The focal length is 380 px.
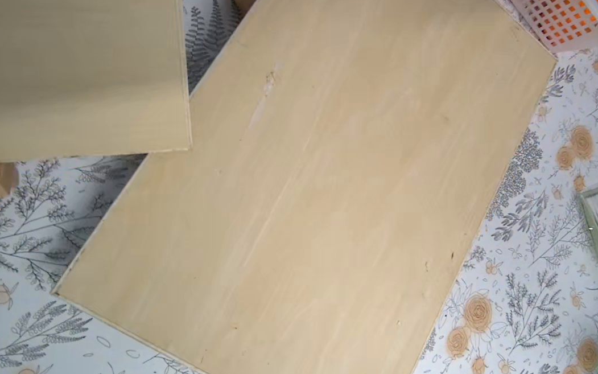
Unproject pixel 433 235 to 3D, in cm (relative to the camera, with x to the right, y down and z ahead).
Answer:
(13.2, 4.4, 36.1)

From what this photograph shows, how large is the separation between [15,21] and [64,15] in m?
0.023

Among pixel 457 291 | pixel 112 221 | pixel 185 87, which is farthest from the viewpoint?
pixel 457 291

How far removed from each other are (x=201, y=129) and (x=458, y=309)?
1.083ft

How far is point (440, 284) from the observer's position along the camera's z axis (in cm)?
36.2

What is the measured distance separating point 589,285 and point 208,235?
1.620 feet

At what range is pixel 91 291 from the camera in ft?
0.991

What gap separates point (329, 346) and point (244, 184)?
15.1 cm

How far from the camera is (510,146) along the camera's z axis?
38.3 centimetres

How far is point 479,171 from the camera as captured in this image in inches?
14.79

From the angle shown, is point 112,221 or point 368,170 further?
point 368,170

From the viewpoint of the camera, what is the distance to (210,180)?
1.063 feet

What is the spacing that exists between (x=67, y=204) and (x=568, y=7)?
55.8 centimetres

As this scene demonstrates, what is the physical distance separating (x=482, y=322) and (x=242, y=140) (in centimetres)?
33.4

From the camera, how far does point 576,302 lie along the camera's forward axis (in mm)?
466

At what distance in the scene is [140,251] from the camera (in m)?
0.310

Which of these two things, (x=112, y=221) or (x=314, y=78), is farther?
(x=314, y=78)

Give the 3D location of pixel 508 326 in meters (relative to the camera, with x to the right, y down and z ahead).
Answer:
(0.253, 0.156, 0.437)

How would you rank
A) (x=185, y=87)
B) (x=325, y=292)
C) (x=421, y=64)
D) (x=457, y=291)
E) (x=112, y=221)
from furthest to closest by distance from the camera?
(x=457, y=291)
(x=421, y=64)
(x=325, y=292)
(x=112, y=221)
(x=185, y=87)

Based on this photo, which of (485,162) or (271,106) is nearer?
(271,106)

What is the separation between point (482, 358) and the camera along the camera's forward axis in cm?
42.2

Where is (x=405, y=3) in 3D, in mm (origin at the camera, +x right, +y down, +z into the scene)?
(107, -171, 372)

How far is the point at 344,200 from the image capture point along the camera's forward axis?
0.345m
